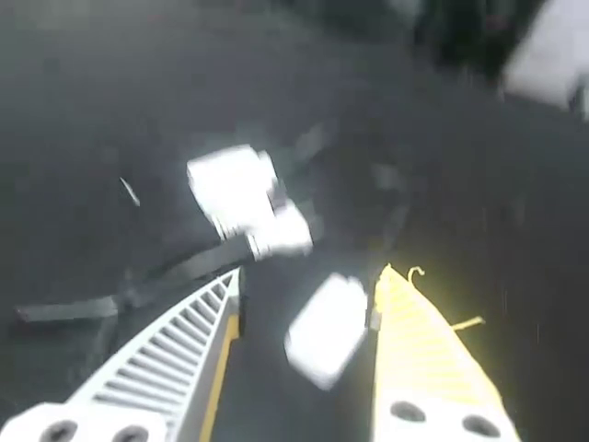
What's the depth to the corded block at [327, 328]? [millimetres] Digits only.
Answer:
243
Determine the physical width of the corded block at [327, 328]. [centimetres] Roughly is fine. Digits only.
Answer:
4
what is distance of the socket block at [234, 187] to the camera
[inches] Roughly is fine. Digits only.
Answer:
12
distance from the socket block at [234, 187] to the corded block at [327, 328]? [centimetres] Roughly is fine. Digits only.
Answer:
12
